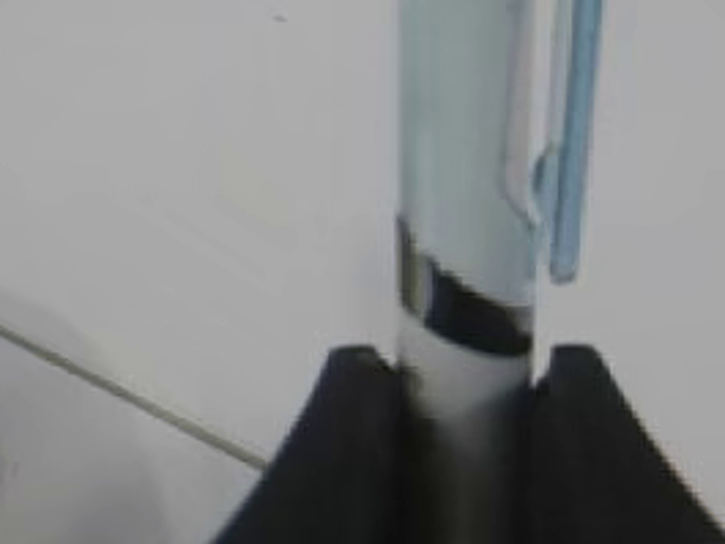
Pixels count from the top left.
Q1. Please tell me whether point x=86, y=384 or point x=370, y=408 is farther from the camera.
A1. The more distant is point x=86, y=384.

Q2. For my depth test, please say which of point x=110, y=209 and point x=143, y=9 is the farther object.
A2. Point x=143, y=9.

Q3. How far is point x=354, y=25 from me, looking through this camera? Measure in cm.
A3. Approximately 47.8 cm.

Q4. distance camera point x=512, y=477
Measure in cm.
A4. 11.0 cm from the camera.

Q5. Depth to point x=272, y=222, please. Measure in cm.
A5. It's roughly 40.5 cm from the lens.

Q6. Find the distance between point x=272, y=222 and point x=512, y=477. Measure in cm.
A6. About 29.9 cm apart.

